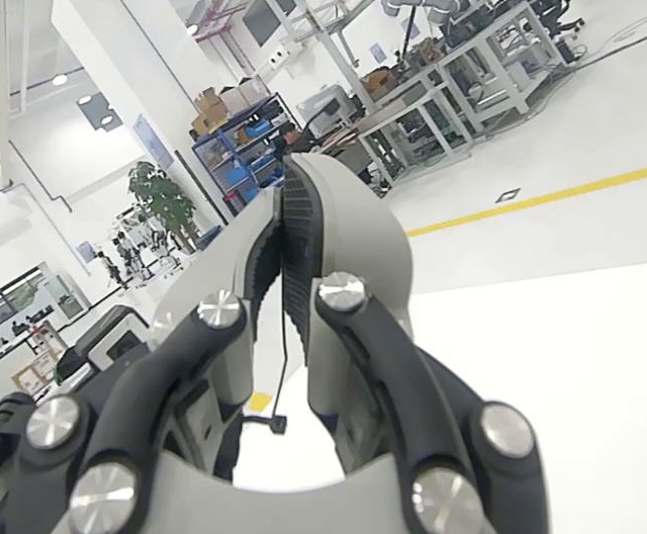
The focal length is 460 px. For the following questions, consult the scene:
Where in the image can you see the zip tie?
(284, 342)

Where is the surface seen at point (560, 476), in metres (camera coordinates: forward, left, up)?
(0.370, -0.164, -0.141)

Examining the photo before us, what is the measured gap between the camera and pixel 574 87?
11.974 ft

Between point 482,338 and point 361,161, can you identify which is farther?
point 361,161

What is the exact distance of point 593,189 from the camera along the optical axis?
223.7cm

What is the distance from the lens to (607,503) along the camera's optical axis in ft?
1.116

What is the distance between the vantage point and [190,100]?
18.766 feet

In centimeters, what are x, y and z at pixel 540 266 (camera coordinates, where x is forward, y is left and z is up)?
(198.3, -88.3, 2.8)

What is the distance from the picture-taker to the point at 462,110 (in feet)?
12.995

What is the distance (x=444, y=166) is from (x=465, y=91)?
2.569 ft

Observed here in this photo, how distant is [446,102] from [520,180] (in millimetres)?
1395

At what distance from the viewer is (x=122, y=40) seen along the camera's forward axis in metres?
5.366

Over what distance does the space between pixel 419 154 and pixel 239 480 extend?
441.3 cm

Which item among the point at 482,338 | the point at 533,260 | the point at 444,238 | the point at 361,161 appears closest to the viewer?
the point at 482,338

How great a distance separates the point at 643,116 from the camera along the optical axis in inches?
100.63

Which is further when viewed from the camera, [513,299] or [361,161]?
[361,161]

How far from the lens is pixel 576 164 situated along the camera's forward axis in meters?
2.558

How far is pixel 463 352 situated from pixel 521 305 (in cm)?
8.4
